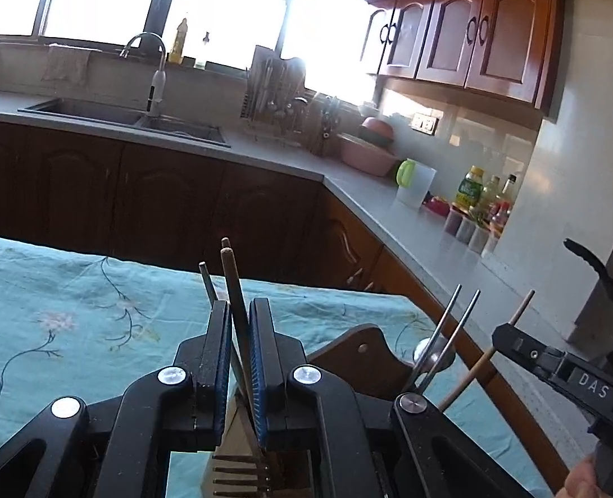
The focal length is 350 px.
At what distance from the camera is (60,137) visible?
0.88 metres

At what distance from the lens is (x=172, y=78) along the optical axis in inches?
53.84

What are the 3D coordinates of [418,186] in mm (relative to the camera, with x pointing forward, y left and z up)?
(1249, -430, 226)

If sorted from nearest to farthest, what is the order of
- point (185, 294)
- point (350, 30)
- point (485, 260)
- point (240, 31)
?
point (185, 294) < point (485, 260) < point (240, 31) < point (350, 30)

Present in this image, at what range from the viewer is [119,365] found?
308 millimetres

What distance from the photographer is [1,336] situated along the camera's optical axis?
251 millimetres

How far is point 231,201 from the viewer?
119.0cm

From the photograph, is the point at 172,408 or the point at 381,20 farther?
the point at 381,20

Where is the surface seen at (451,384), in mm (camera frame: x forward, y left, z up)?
(478, -233, -209)

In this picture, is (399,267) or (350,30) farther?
(350,30)

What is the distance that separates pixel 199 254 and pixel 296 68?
37.16 inches

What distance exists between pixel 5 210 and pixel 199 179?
0.76 m

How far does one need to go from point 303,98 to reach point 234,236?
0.74m

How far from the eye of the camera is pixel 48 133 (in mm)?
856

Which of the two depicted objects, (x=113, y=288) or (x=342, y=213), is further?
(x=342, y=213)

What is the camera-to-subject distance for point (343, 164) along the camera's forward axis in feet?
5.30

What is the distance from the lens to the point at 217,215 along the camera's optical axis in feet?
3.93

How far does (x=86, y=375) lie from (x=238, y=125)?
1469 mm

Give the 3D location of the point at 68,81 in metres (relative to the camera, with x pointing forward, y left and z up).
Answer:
(1.178, 1.066, 0.775)

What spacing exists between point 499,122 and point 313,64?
107.0cm

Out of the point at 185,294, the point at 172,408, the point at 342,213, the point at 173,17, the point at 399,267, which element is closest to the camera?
the point at 172,408

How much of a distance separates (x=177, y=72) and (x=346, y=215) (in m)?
1.03

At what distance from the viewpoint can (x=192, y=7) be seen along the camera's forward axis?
138.3 cm
